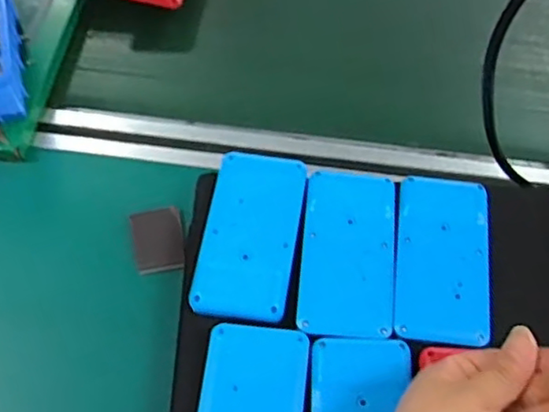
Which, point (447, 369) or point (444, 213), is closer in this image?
point (447, 369)

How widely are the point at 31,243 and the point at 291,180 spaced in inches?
8.54

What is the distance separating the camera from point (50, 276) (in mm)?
501

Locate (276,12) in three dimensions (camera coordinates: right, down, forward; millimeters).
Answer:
(3, -192, 636)

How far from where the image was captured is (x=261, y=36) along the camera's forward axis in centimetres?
62.6

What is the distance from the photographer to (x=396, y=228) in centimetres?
43.3

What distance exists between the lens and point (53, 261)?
1.658ft

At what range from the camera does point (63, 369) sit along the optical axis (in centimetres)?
46.2

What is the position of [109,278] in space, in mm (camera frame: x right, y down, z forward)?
(-127, 56, 493)

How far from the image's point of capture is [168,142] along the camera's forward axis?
0.540m

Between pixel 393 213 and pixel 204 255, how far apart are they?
0.439 ft

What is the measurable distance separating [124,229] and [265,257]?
0.472ft

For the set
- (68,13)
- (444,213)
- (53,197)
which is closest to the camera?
(444,213)

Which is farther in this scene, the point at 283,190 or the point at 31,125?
the point at 31,125

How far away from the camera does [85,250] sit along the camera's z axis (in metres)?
0.507

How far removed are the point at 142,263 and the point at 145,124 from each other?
134mm

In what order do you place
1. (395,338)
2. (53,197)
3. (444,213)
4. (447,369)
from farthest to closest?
1. (53,197)
2. (444,213)
3. (395,338)
4. (447,369)

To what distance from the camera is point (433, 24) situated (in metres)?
0.581

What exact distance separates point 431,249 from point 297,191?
10.2 cm

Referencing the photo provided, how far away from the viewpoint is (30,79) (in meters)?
0.551

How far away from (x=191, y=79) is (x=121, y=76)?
0.207 feet

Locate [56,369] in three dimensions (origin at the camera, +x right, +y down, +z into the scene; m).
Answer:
(-0.159, 0.120, 0.464)

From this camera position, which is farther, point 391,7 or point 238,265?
point 391,7
